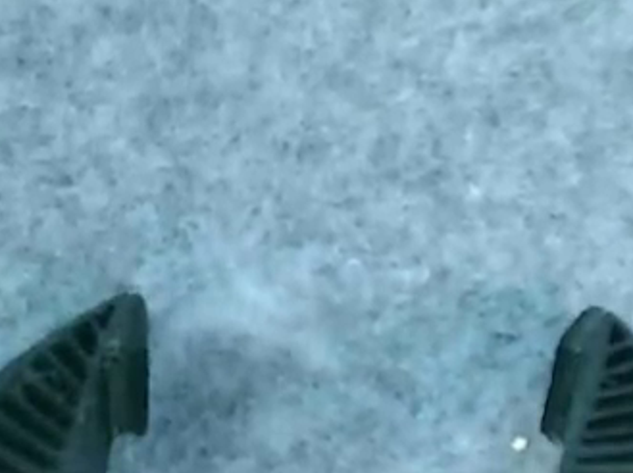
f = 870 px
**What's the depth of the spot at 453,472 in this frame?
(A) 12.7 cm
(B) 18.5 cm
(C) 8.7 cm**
(A)

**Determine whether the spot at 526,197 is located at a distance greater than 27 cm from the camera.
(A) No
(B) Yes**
(A)

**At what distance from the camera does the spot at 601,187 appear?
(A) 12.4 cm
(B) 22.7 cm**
(A)

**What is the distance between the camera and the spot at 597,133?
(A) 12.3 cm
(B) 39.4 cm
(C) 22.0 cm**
(A)

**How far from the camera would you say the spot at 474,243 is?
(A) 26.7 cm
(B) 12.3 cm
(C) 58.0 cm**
(B)

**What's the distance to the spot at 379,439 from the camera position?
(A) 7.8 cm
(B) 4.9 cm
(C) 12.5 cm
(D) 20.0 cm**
(C)

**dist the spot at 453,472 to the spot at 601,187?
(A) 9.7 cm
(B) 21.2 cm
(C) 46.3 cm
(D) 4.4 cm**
(D)

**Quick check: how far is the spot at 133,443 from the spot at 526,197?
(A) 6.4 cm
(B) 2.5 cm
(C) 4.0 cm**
(A)

